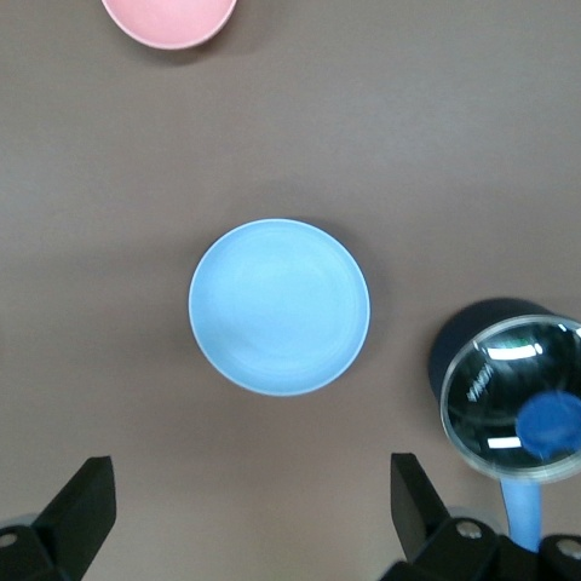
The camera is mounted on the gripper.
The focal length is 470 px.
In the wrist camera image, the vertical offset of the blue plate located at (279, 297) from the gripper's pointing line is 0.013 m up.
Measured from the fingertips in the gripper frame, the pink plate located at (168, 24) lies 0.096 m to the left, 0.281 m up and 0.315 m forward.
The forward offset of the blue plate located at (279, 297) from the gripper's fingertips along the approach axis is 0.363 m.
